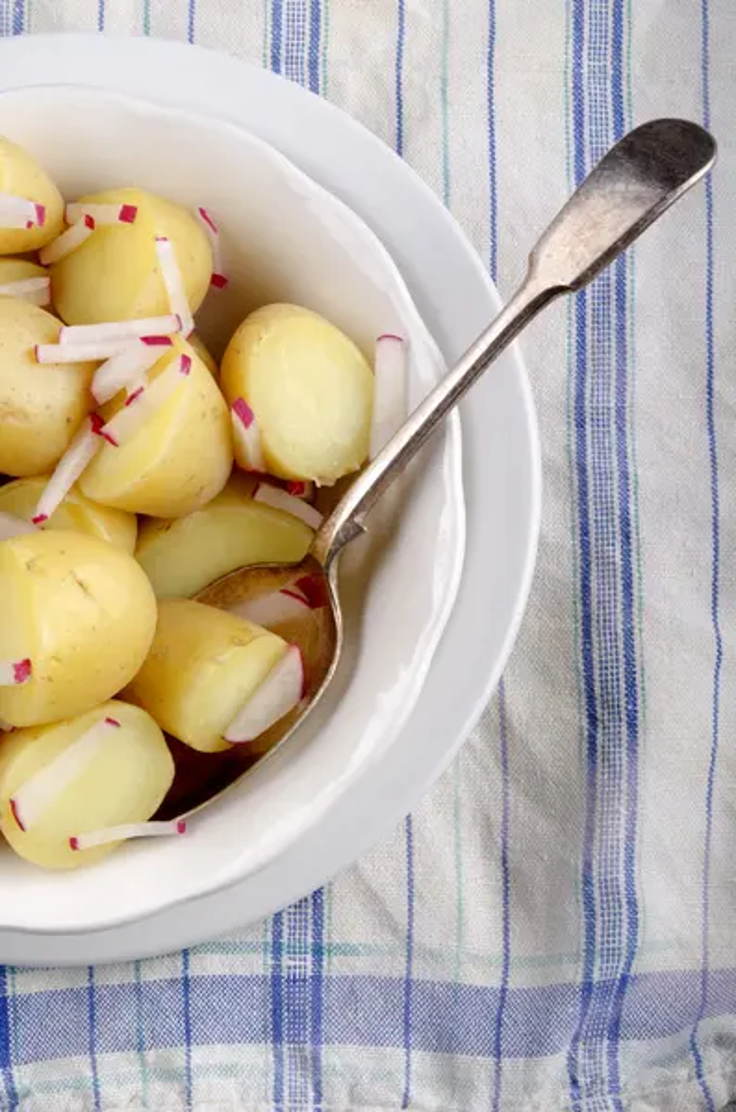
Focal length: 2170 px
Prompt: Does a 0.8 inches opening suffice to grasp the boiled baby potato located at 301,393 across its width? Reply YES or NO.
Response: NO

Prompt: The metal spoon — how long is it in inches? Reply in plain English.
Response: The true length of the metal spoon, not its pixel size, is 8.2 inches.

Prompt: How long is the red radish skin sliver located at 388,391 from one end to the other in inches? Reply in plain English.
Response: In real life, the red radish skin sliver located at 388,391 is about 1.2 inches long.

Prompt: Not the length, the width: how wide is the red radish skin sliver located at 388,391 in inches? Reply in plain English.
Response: The breadth of the red radish skin sliver located at 388,391 is about 0.3 inches.

